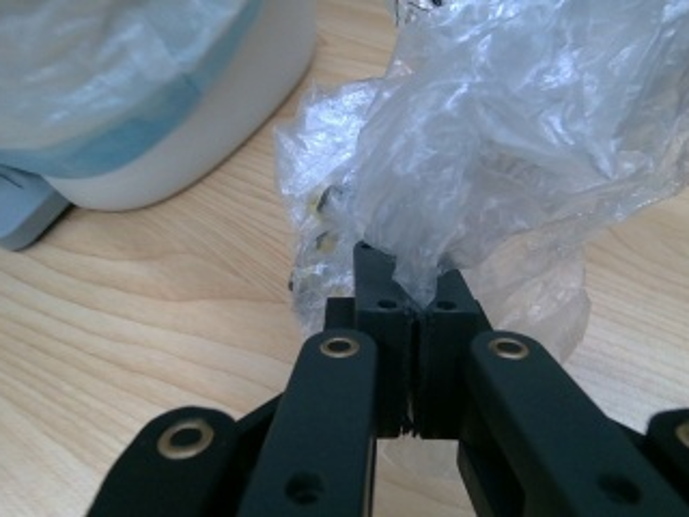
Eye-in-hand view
the point at x=302, y=205 depth	13.3 centimeters
closer: the point at x=110, y=115 or the point at x=39, y=257	The point at x=110, y=115
the point at x=364, y=332 camera depth	8.0 centimeters
distance camera to the point at x=541, y=22	9.3 centimeters
measured depth of the point at x=50, y=341	19.2 centimeters
